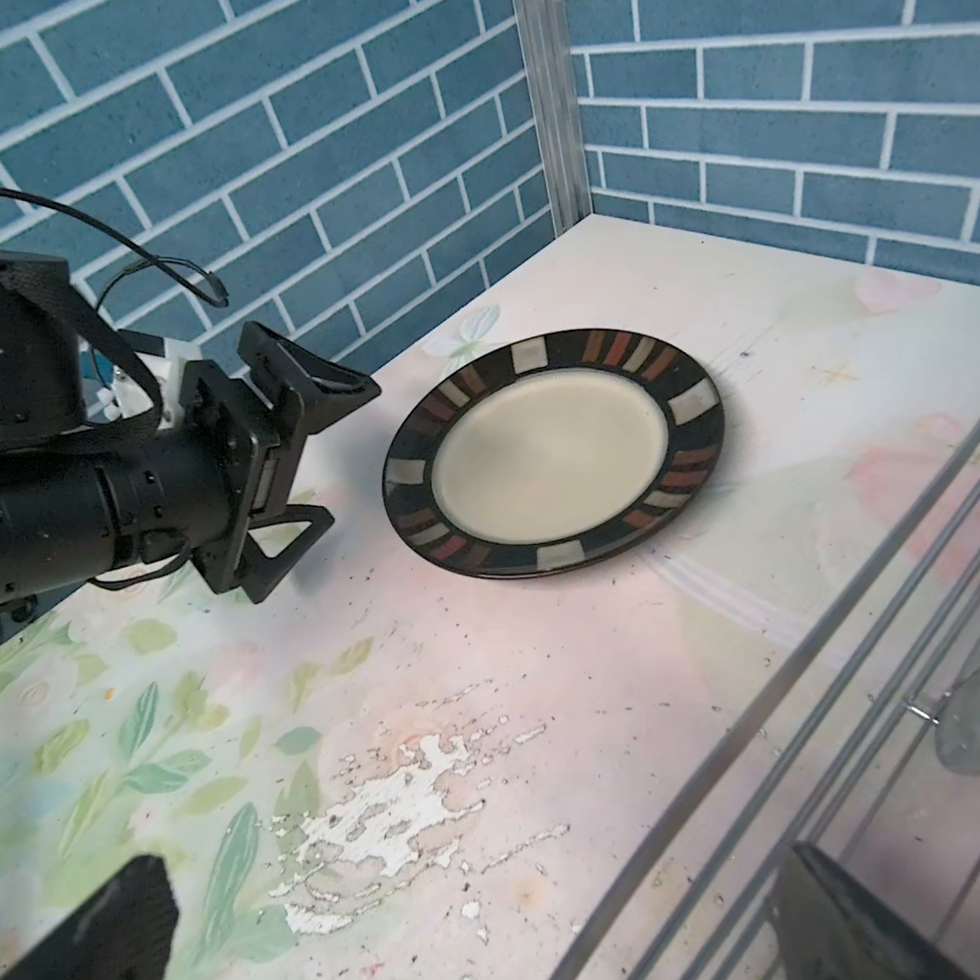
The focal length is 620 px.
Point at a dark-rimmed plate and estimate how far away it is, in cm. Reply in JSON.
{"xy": [554, 451], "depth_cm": 43.2}
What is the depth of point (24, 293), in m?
0.207
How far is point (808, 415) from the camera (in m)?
0.391
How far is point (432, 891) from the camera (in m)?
0.279
